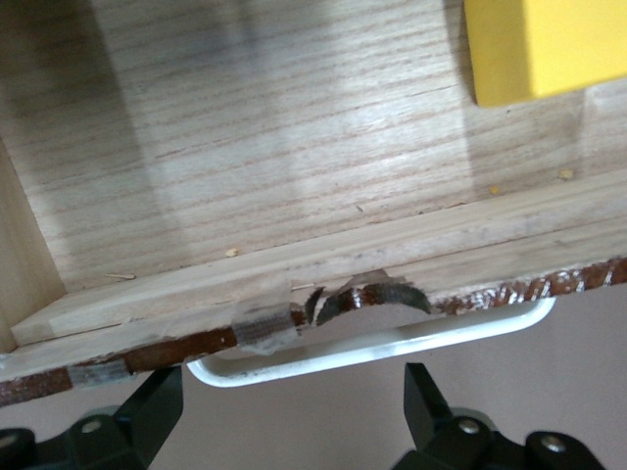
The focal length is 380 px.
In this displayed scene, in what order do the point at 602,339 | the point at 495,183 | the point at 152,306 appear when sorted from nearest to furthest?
the point at 152,306 → the point at 495,183 → the point at 602,339

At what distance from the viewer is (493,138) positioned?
0.176 meters

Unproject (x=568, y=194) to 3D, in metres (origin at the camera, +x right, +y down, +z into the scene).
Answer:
(0.108, -0.019, 0.161)

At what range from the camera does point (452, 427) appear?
0.106 meters

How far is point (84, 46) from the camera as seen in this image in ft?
0.549

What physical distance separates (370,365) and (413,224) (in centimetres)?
19.0

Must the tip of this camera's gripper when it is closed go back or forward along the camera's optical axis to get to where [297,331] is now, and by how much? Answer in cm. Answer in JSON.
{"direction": "back", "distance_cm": 3.6}

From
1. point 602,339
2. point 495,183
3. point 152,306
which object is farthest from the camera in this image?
point 602,339

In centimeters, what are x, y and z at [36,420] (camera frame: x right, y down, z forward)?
(-22.3, 14.4, 30.0)

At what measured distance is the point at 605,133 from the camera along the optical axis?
0.573 feet

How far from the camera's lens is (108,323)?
15.3 cm

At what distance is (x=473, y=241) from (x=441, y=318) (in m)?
0.044

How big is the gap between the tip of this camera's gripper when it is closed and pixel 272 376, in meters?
0.013

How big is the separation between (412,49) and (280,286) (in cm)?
11.9

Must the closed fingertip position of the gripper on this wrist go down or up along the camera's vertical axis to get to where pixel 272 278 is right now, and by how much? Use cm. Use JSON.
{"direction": "up", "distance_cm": 4.7}

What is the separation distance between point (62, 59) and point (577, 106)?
0.769ft

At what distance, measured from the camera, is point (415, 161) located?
0.588 feet

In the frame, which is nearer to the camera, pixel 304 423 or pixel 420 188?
pixel 420 188

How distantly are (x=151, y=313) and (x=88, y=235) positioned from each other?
0.215 ft

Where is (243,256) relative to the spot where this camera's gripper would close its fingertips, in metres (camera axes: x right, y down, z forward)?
(-0.026, -0.054, 0.023)

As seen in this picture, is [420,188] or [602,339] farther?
[602,339]

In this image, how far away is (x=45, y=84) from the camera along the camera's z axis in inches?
6.73

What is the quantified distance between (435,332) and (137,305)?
12.8 cm

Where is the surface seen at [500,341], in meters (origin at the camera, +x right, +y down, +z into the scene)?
(0.153, 0.085, 0.315)

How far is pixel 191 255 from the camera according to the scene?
18.9 cm

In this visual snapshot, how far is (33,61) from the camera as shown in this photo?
16.9cm
